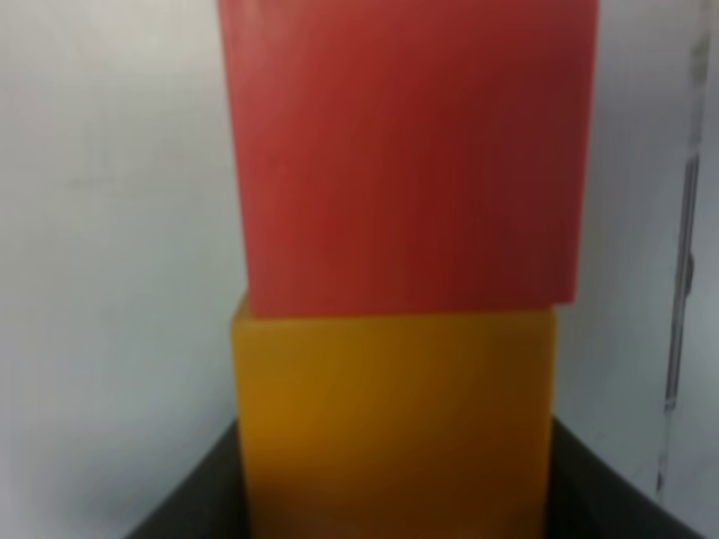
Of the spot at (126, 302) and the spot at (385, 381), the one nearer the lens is the spot at (385, 381).
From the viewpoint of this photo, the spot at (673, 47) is 113 mm away.
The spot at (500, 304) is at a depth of 82 mm.
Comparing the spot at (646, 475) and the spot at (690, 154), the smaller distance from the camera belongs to the spot at (646, 475).
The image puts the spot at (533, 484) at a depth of 91 mm.
